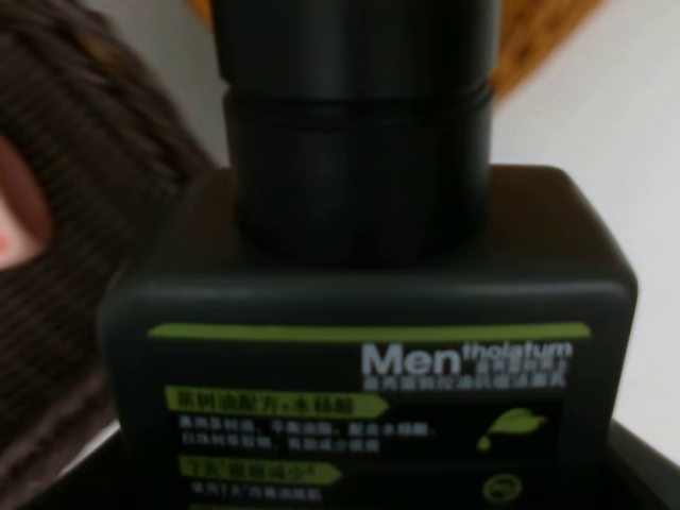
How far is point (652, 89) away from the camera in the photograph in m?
0.269

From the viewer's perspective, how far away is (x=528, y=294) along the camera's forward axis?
0.072m

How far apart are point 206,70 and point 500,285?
0.240 metres

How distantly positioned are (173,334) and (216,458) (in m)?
0.019

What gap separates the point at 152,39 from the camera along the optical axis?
0.284 m

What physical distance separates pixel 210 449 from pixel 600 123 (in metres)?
0.243

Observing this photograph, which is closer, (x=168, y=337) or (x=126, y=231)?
(x=168, y=337)

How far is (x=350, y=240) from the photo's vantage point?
0.244 feet

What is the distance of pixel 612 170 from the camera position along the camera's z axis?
0.276 meters

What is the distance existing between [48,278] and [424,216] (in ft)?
0.893

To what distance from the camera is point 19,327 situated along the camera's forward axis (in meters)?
0.313

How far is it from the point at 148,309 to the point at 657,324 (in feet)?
0.865

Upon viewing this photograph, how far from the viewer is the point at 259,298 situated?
0.240 feet

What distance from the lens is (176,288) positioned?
0.074m

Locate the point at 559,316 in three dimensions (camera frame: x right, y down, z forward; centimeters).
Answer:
(2.5, 0.7, 7.2)

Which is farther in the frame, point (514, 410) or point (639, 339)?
point (639, 339)

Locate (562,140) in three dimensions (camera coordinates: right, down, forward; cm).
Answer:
(9.6, -4.8, 27.7)

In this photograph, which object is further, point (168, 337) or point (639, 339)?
point (639, 339)

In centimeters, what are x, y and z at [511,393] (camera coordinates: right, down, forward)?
(2.1, 1.7, 7.7)

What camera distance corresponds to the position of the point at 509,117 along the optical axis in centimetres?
27.9
